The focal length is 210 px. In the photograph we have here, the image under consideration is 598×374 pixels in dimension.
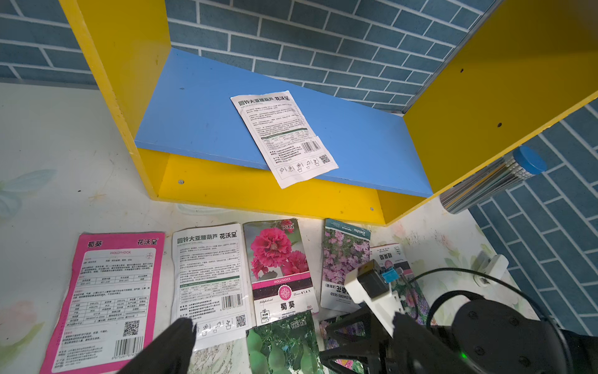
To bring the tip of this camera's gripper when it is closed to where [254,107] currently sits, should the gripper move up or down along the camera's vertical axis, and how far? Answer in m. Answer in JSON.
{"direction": "up", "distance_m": 0.192}

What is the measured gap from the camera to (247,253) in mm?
380

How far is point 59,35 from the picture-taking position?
38.3 cm

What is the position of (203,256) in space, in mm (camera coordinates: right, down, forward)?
(-150, 89, 354)

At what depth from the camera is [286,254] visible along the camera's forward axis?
402mm

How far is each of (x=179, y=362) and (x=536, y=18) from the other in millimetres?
514

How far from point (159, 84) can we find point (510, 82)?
51.1 cm

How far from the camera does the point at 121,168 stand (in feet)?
1.245

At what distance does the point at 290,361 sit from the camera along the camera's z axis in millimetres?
327

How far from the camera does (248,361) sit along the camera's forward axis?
0.310 meters

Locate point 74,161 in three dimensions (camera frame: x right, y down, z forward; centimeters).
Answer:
(-37.5, -6.4, 36.1)

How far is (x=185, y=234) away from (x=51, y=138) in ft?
0.935

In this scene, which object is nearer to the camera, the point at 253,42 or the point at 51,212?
the point at 51,212

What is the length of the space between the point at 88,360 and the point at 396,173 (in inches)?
20.61

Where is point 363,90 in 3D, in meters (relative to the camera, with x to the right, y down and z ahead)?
(0.237, -0.343, 0.700)

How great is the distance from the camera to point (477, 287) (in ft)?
1.707

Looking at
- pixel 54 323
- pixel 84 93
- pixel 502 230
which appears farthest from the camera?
pixel 502 230

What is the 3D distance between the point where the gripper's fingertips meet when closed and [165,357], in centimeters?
5.0

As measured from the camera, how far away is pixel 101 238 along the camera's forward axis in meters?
0.322

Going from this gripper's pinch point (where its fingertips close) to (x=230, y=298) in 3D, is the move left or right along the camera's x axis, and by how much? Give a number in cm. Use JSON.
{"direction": "left", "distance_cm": 10.0}

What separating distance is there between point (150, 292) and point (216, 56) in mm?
474

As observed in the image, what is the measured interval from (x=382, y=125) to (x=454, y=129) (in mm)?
126

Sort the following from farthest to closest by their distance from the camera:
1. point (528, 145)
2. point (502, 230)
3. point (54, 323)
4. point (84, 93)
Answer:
1. point (502, 230)
2. point (528, 145)
3. point (84, 93)
4. point (54, 323)

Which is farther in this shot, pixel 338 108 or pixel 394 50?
pixel 394 50

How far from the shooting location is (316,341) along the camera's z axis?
35.0 cm

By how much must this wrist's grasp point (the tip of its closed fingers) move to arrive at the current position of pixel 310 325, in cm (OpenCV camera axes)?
(3.0, 14.9, 26.3)

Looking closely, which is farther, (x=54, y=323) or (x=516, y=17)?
(x=516, y=17)
